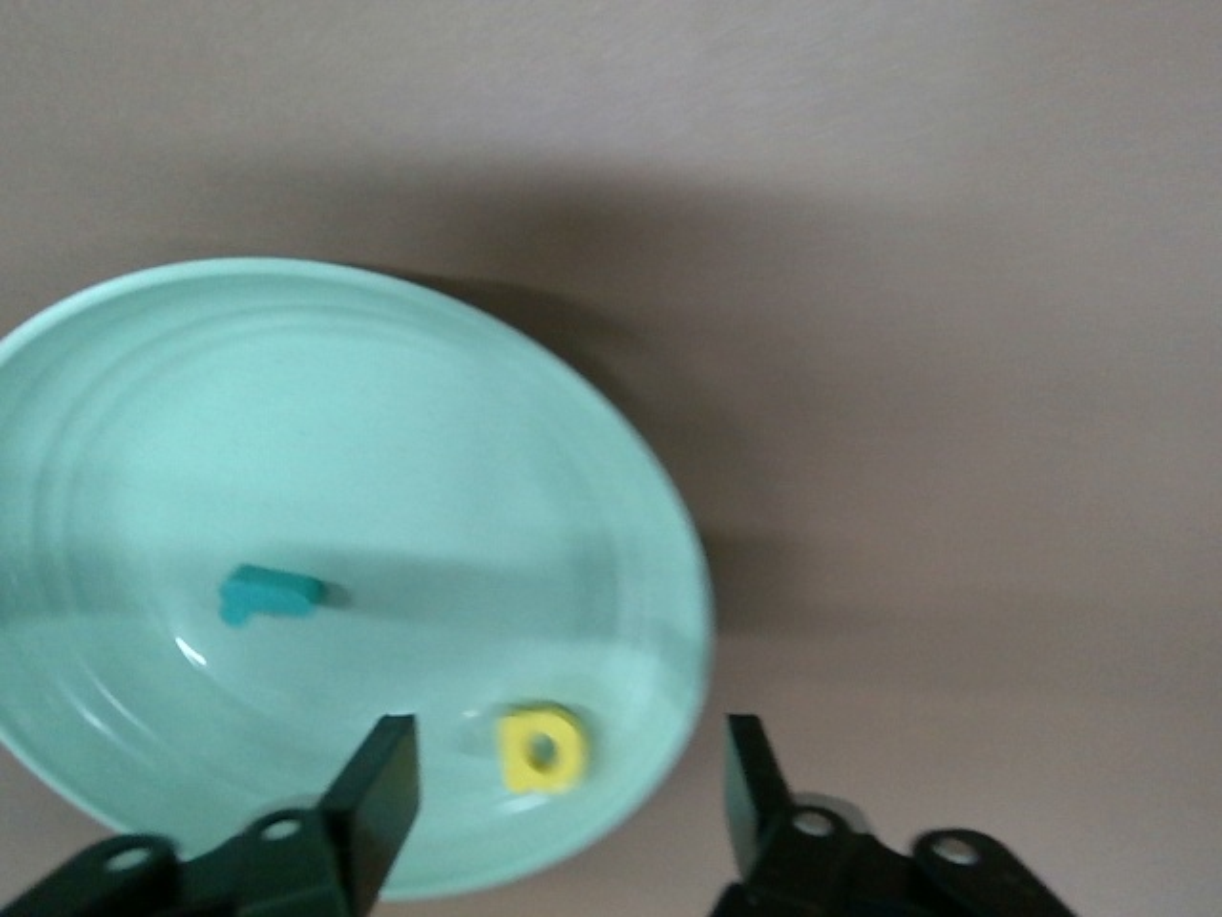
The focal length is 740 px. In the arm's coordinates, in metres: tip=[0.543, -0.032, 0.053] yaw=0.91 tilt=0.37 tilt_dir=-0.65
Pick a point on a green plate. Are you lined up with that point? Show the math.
Green plate: pixel (230, 402)
Spot straight below the gripper: (578, 597)
Offset right in the picture ≈ -0.087 m
Offset up in the picture ≈ 0.062 m
Picture right, in the arm's axes = (cos(yaw), sin(yaw)) = (cos(0.91), sin(0.91)) = (0.614, 0.790)
Picture up, in the arm's axes = (-sin(yaw), cos(yaw)) = (-0.790, 0.614)
Move = offset right · picture right + offset up · picture up = -0.087 · (0.614, 0.790) + 0.062 · (-0.790, 0.614) = (-0.102, -0.031) m
Target = tip + move = (0.543, -0.032) + (-0.102, -0.031) = (0.441, -0.063) m
Distance to move = √((-0.102)² + (-0.031)²) = 0.107 m
Lined up (within 0.02 m)? 0.107 ≥ 0.02, so no
